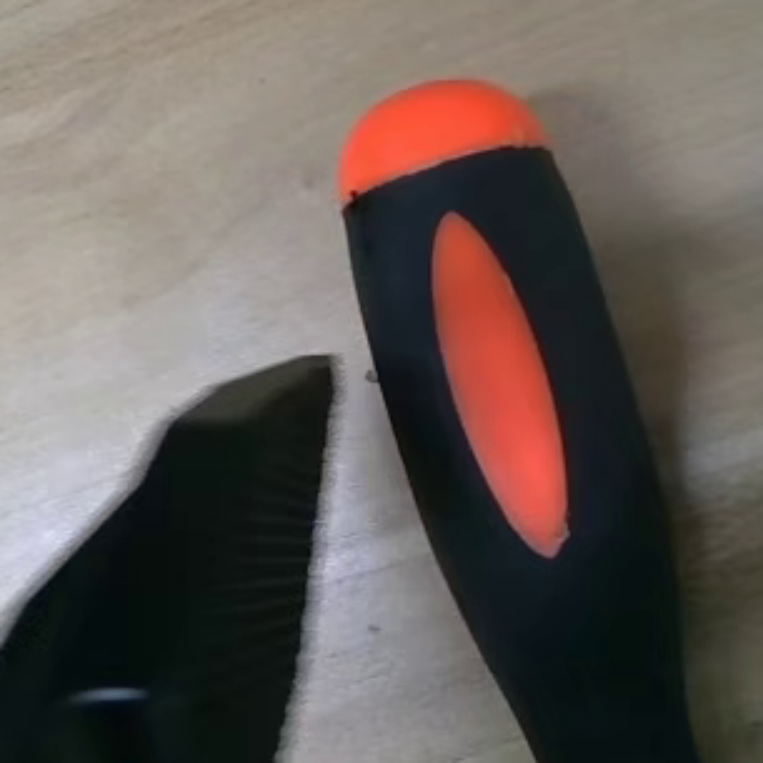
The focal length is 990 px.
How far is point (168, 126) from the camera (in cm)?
14.0
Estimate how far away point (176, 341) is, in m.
0.132
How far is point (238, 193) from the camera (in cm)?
13.6
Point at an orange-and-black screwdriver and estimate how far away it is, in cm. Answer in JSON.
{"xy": [519, 429], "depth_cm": 9.6}
